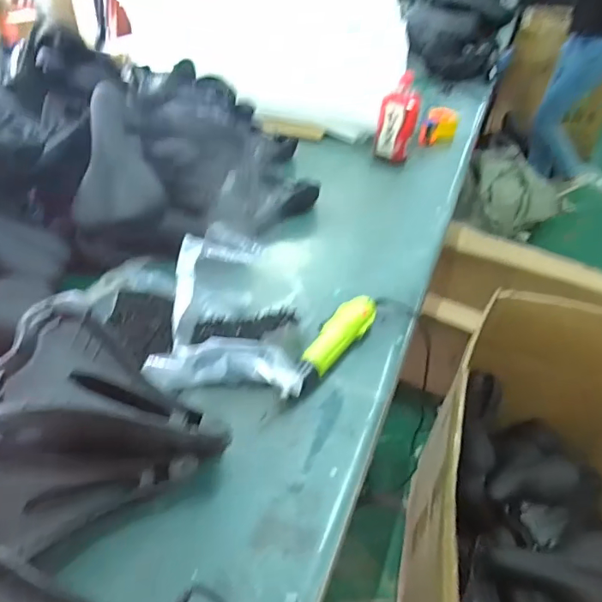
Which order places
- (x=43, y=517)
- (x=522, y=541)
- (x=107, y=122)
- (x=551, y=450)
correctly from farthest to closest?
(x=551, y=450) → (x=522, y=541) → (x=107, y=122) → (x=43, y=517)

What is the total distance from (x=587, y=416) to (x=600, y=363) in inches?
5.81

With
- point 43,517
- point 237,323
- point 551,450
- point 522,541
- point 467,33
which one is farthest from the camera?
point 467,33

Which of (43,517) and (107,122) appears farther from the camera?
(107,122)

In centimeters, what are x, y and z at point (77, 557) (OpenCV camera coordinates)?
(-22.8, 26.2, 49.0)

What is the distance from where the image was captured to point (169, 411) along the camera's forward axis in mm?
539

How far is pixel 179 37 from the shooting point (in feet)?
7.667

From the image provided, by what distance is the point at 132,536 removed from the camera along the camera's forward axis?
52.1 cm

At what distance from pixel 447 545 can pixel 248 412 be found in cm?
29.7

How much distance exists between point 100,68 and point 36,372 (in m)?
0.754

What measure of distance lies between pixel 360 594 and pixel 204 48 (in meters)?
2.306

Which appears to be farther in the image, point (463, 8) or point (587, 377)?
point (463, 8)

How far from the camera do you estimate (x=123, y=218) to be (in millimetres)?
809

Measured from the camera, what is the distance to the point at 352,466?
1.999ft

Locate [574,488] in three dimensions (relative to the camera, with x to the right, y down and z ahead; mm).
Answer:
(558, 382, 977)

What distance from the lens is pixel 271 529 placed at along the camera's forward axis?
0.538m

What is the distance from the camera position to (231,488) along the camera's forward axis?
0.568 m

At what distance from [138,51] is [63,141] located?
1.836m

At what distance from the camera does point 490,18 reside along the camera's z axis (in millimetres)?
2186

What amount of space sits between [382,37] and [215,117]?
0.738 m

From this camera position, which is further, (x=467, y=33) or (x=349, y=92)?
(x=467, y=33)

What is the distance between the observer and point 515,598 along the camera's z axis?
2.676 ft

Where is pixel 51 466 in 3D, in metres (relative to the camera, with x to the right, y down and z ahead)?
(-0.273, 0.181, 0.523)
